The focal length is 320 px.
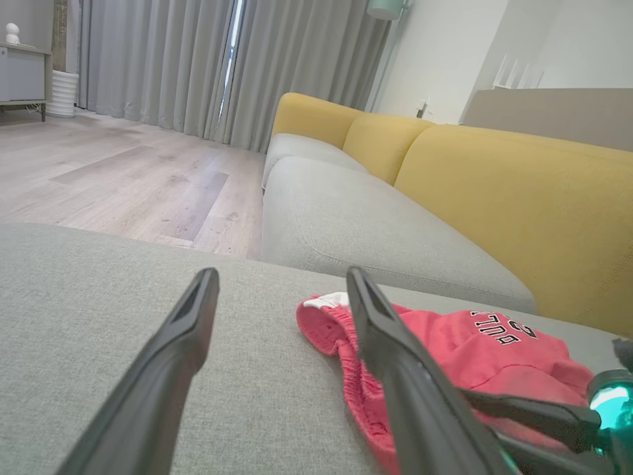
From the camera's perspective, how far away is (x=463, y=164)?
1.209 metres

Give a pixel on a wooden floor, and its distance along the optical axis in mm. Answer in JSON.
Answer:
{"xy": [57, 171], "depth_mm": 1424}

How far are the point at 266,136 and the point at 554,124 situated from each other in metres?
2.736

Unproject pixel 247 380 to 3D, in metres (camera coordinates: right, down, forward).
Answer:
(-0.049, 0.102, 0.220)

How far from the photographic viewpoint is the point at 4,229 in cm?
32.3

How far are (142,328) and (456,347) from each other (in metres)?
0.265

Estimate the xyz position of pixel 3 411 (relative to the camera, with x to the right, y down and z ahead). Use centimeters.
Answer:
(-17.0, 9.5, 14.8)

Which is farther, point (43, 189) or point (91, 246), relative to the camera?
point (43, 189)

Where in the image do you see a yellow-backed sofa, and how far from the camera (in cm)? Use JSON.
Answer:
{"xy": [517, 198], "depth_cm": 93.2}

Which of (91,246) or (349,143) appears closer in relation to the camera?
(91,246)

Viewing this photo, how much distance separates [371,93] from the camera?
3487 millimetres

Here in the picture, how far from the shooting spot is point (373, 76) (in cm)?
348.0

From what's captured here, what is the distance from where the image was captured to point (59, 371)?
0.181 meters

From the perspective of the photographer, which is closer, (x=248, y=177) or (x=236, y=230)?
(x=236, y=230)

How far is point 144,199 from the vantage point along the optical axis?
143.2cm

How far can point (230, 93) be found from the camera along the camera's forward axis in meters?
3.317

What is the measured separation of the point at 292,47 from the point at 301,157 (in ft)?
7.378

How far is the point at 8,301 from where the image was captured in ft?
0.724

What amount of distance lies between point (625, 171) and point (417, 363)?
0.902 m
